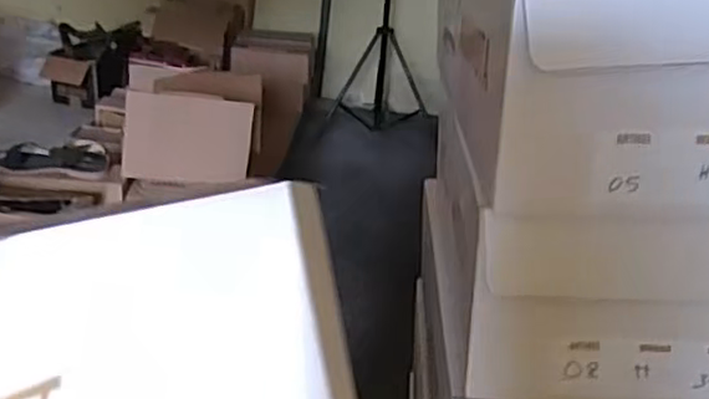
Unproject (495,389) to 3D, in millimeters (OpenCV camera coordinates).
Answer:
(61, 82, 331)

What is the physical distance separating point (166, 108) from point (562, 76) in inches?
56.11

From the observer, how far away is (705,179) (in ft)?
0.94

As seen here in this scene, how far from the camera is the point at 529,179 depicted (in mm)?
284

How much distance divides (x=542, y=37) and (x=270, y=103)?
232.2cm

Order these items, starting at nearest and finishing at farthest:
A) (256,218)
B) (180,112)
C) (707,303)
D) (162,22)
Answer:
(256,218) → (707,303) → (180,112) → (162,22)

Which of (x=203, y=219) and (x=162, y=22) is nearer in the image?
(x=203, y=219)

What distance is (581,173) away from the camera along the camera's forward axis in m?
0.28

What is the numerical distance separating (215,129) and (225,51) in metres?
1.05

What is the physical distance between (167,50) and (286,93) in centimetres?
41.2

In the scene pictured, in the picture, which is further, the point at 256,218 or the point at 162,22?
the point at 162,22

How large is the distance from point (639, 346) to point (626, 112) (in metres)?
0.10

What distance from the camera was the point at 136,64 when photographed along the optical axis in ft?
7.79

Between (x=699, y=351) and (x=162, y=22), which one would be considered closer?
(x=699, y=351)

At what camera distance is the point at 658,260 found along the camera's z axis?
0.30 m

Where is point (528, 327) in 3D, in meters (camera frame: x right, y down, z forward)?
(0.073, 0.054, 0.323)

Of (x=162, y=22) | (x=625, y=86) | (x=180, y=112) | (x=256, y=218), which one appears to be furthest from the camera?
(x=162, y=22)

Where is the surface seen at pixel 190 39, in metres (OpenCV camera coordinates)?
(-0.548, -0.538, 2.570)

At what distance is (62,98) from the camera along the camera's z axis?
107.96 inches

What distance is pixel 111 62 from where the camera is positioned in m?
2.64

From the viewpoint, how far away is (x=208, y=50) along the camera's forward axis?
2.54 metres

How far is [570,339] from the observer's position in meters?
0.32

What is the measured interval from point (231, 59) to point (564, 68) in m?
2.45
